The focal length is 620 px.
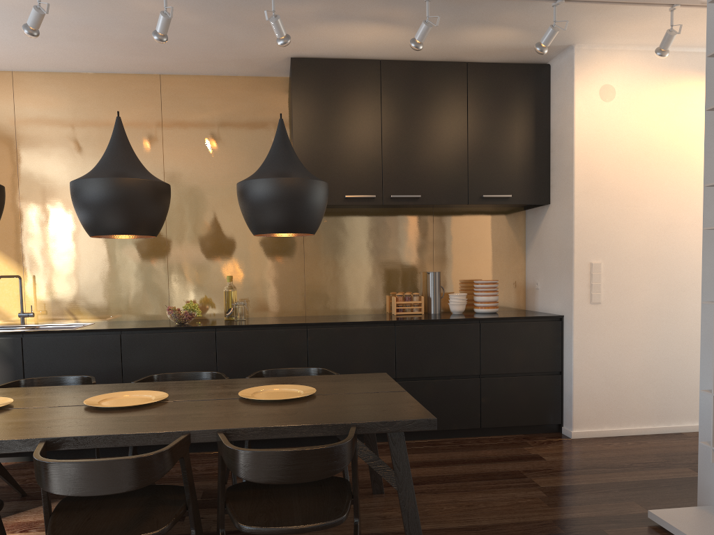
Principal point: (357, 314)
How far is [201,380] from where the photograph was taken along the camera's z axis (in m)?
3.63

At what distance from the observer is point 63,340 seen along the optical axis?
13.5ft

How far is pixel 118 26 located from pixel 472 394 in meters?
3.40

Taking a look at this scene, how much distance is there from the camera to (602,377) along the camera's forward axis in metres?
4.48

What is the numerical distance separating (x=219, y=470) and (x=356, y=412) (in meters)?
0.58

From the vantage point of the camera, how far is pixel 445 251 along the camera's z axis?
5.14 metres

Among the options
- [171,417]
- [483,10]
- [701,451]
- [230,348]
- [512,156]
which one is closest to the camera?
[171,417]

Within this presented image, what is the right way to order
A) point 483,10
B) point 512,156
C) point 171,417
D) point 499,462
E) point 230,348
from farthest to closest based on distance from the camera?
point 512,156
point 230,348
point 499,462
point 483,10
point 171,417

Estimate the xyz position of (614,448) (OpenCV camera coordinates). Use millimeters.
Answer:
(1756, 922, 4203)

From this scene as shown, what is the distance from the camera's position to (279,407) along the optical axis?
259 centimetres

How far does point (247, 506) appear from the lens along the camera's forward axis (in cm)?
224

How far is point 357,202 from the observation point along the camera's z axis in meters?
4.54

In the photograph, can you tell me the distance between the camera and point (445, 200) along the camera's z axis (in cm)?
463

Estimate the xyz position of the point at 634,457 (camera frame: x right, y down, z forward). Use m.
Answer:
(1.81, 0.93, 4.01)

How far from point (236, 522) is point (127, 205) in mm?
1340

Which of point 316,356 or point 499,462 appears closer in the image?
point 499,462

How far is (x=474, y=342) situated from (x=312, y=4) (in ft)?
8.09

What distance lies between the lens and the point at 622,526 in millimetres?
2941

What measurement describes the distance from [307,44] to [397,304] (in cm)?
209

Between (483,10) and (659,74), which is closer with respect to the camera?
(483,10)

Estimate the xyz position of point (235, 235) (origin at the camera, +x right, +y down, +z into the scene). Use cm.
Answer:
(-97, -63, 491)

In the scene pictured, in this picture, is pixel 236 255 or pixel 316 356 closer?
pixel 316 356

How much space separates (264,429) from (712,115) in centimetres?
257
